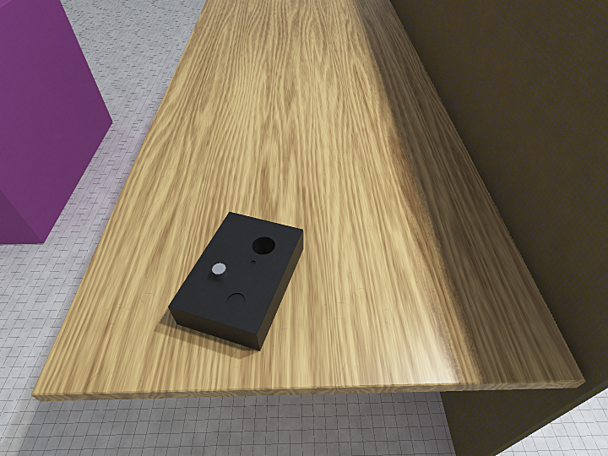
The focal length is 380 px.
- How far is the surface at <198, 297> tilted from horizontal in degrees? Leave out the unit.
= 0
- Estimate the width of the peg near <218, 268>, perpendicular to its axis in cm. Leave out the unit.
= 2
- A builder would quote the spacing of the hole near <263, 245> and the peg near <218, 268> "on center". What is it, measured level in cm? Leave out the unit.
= 9
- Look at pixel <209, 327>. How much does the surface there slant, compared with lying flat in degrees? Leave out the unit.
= 90
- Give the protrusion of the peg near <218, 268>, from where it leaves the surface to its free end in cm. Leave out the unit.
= 2
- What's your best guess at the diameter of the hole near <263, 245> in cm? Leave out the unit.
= 4
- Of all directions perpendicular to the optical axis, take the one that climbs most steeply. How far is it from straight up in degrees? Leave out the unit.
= 48
